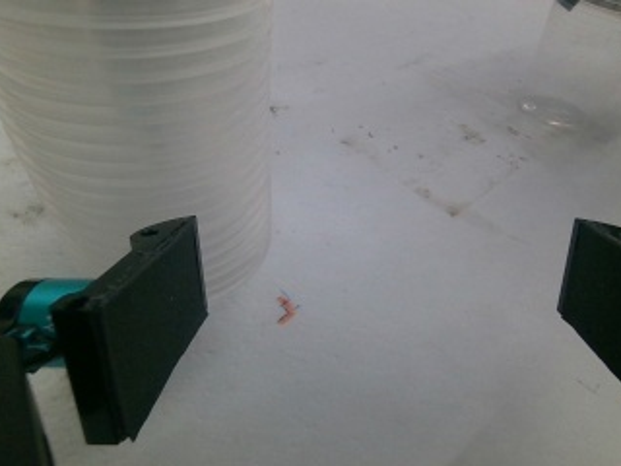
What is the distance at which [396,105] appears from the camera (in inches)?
10.20

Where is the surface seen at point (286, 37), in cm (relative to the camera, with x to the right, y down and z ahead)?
(-1.8, -14.8, 32.2)

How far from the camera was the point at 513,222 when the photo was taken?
187 mm

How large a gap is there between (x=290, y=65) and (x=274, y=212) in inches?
5.95

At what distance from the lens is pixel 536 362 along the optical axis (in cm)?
13.6

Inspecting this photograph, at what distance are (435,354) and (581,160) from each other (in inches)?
6.73

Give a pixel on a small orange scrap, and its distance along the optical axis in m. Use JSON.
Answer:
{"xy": [288, 309], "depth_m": 0.145}

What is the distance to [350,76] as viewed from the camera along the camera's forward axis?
284 mm

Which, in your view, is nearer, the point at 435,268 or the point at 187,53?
the point at 187,53

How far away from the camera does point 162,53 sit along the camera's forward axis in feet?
0.30

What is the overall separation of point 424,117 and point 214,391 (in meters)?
0.20

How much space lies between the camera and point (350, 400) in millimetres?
123

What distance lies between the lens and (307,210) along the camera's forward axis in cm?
18.3

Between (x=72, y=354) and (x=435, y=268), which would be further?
(x=435, y=268)

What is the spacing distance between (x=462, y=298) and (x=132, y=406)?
0.12 metres

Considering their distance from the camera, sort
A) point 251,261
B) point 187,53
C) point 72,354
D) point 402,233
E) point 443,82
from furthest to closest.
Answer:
point 443,82
point 402,233
point 251,261
point 187,53
point 72,354

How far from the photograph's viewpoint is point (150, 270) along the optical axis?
7.6 centimetres

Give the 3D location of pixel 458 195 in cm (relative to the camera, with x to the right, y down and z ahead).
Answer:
(7.2, -1.8, 19.8)
